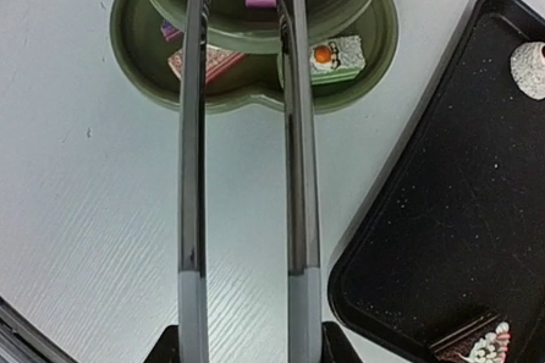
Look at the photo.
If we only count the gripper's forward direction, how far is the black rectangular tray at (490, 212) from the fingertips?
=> Roughly 204 mm
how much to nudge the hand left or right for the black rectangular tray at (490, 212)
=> 216 mm right
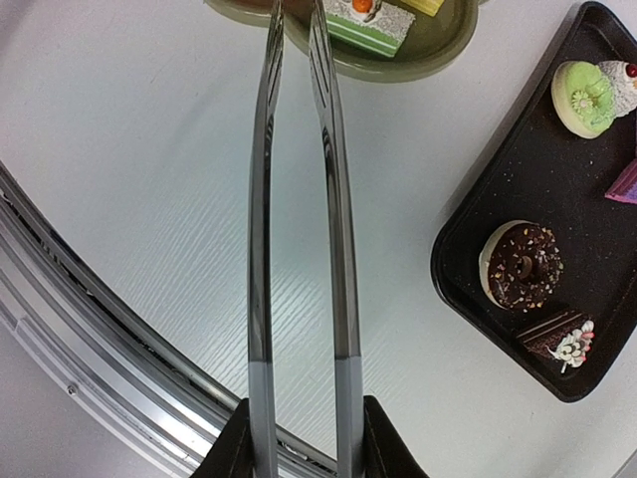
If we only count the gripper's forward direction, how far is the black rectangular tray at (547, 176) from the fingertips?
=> Roughly 172 mm
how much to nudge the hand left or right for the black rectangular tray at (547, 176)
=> 200 mm right
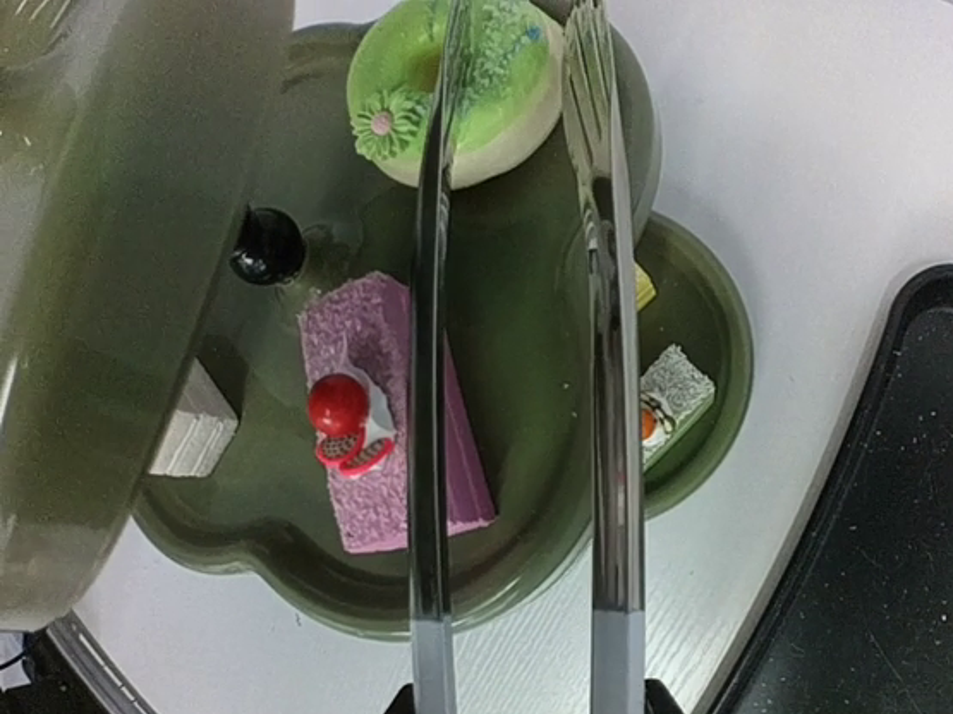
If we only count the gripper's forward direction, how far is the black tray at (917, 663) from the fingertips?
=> Roughly 90 mm
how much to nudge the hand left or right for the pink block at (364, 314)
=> 40 mm left
